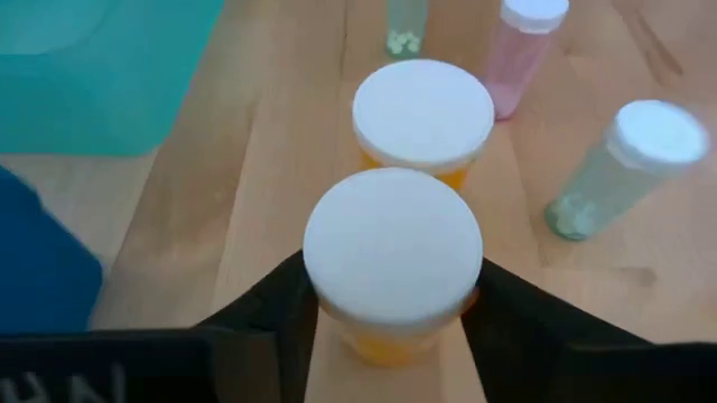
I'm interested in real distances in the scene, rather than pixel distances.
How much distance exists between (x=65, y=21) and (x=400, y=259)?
313 millimetres

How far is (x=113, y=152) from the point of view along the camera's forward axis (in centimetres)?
18.7

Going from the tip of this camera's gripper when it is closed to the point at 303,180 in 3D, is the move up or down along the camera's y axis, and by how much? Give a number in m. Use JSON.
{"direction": "up", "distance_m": 0.032}

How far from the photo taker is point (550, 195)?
7.02 inches

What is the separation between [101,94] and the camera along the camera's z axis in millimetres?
147

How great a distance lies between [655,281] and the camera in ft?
0.509

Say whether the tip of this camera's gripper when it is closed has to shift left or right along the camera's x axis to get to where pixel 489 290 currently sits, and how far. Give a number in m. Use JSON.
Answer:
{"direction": "right", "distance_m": 0.018}

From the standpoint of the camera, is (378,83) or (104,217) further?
(104,217)

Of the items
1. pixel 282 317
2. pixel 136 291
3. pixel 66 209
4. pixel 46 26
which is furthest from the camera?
pixel 46 26

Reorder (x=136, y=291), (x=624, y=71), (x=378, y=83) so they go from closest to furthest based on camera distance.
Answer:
1. (x=378, y=83)
2. (x=136, y=291)
3. (x=624, y=71)

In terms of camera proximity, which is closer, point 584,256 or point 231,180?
point 584,256

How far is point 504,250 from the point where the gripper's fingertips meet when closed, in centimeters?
7.7

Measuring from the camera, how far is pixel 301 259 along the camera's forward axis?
0.309 ft

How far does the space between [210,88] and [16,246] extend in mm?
139

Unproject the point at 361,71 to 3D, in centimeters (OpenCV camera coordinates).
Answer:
(0.0, -8.4, 22.6)

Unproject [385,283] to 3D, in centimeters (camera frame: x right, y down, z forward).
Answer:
(0.6, 1.8, 8.2)

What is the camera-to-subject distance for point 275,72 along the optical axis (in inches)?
8.93

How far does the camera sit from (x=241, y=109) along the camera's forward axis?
0.211 m

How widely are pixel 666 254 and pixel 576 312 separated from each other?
135mm

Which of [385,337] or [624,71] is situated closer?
[385,337]

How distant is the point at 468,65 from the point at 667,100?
0.116 metres

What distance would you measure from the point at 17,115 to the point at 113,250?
2.86 inches

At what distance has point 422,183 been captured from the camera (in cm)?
9.5

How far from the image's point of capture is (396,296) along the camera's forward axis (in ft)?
0.264

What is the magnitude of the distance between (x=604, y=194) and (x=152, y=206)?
19.8cm

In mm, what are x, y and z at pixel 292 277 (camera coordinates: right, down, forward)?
(-16, 17, 84)

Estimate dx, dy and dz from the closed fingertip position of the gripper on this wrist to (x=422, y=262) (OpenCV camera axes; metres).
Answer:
(0.004, -0.006, -0.025)
